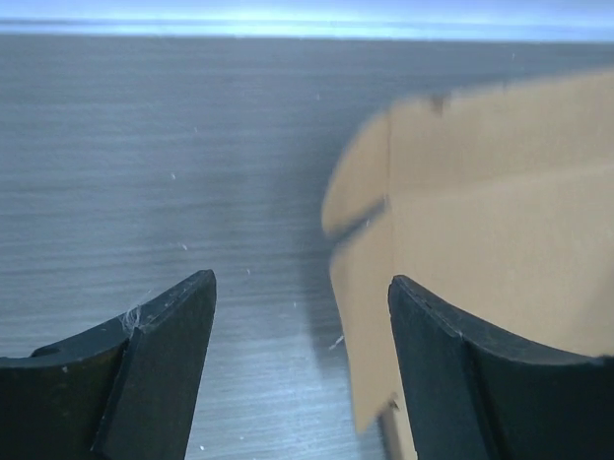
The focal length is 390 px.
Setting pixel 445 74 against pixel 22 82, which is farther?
pixel 445 74

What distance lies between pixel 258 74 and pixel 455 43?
233 mm

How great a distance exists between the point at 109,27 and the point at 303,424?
0.447m

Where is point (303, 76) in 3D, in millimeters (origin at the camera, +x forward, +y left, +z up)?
(418, 4, 167)

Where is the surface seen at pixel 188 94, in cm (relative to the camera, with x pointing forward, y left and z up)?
(39.9, 12.3, 14.1)

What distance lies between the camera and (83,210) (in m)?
0.368

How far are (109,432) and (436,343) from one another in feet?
0.239

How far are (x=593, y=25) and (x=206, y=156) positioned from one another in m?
0.497

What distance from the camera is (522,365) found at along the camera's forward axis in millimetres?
58

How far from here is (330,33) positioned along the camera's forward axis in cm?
43.0

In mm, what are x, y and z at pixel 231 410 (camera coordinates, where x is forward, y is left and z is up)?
(358, 71, -169)

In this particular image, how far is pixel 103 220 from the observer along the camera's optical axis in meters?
0.369

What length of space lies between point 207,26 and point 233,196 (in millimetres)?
191

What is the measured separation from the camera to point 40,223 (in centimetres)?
36.2

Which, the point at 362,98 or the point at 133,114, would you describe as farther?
the point at 362,98

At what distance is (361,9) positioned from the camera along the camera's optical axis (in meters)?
0.425

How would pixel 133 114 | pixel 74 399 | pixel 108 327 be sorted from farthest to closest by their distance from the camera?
1. pixel 133 114
2. pixel 108 327
3. pixel 74 399

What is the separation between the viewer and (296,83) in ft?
1.364

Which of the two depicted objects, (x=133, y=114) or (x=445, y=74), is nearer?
(x=133, y=114)

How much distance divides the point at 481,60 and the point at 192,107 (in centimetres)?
33.3

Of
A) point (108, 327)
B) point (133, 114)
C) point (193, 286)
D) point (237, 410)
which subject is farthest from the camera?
point (133, 114)

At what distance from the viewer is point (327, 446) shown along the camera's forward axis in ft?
1.193

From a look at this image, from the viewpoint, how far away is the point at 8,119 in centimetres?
37.2
